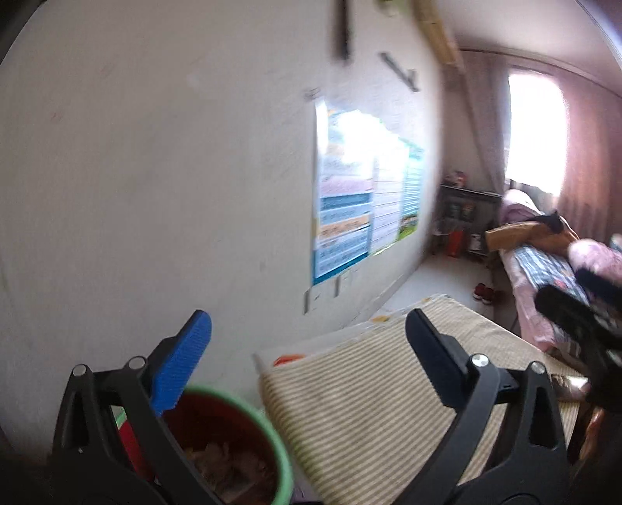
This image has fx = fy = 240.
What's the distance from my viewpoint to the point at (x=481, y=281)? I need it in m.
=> 1.663 metres.
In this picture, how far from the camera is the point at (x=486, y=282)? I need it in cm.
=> 162.2 centimetres.
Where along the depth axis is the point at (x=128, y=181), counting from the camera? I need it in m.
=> 0.305 metres.
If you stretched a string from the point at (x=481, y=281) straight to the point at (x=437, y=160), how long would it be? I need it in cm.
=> 115.5 centimetres.
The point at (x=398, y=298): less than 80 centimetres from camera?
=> Nope.
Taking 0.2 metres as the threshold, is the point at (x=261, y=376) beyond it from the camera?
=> Yep.
